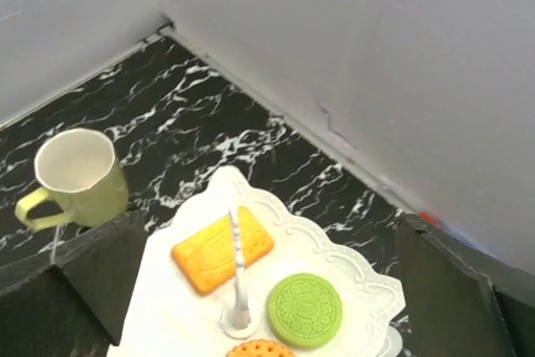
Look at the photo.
Which side edge of the frame is the cake stand near (160, 353) farthest from: left or right? right
If the camera were centred on the green cookie near (304, 309) and should pan to centre the orange biscuit near (221, 250), which pan direction would be an error, left or right? right
If the arm carries something sideways from the orange biscuit near (221, 250) to the green cookie near (304, 309), which direction does it move across the picture, left or right? right
Would lifting the cake stand near (160, 353) straight up in the picture leave it on the left side of the image? yes
